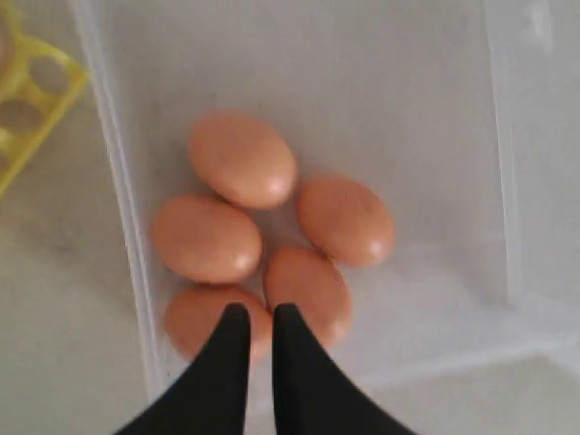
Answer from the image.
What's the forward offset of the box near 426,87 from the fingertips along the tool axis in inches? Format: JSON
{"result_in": 8.0}
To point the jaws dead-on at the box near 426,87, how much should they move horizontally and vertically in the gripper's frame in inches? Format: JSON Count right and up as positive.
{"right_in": 3.9, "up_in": 1.6}
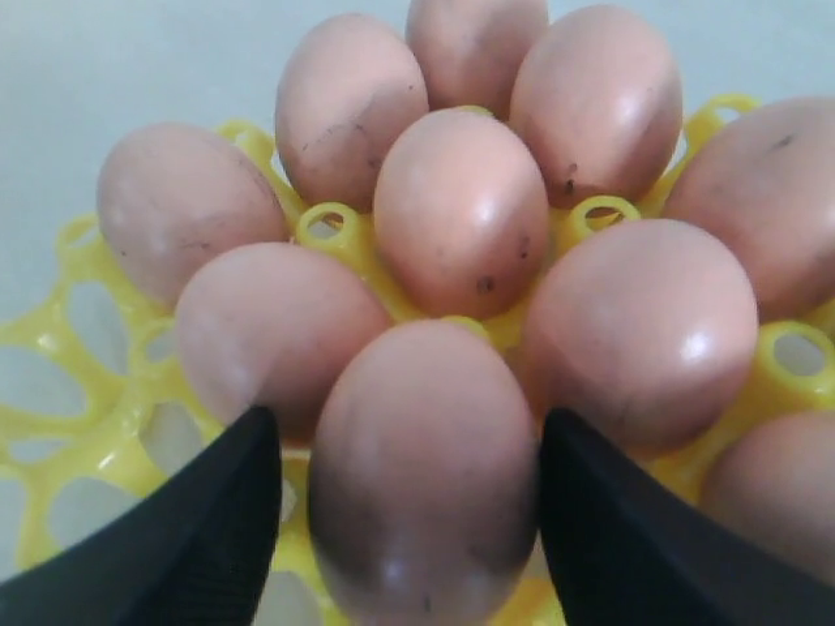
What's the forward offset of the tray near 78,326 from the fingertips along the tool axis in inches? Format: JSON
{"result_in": 3.5}
